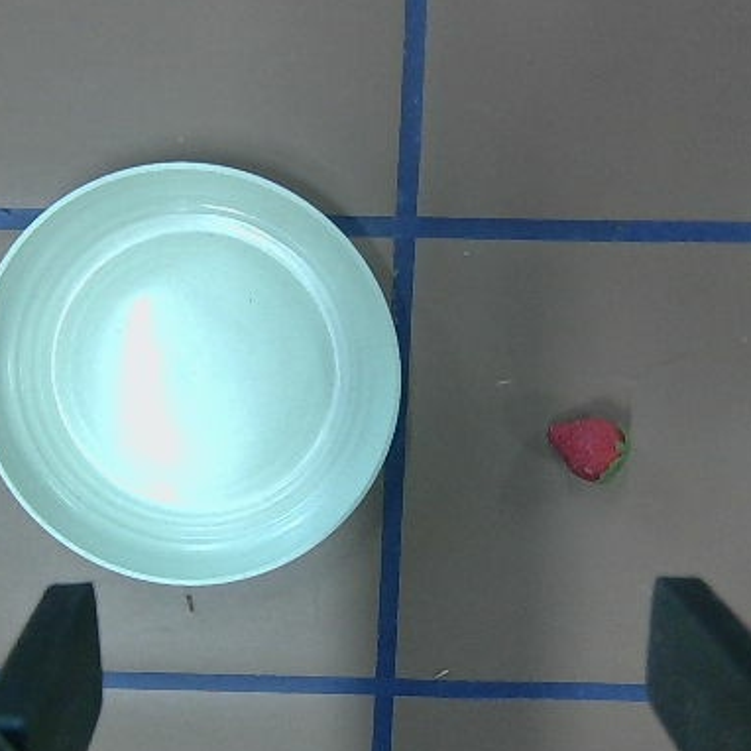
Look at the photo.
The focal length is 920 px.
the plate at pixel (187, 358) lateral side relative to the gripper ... left
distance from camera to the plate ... 438 mm
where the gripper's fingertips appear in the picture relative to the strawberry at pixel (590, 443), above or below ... below
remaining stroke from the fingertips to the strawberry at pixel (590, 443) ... 265 mm
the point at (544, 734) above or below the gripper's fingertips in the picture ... below
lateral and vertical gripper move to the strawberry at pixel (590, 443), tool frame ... 114 mm to the right, 45 mm down
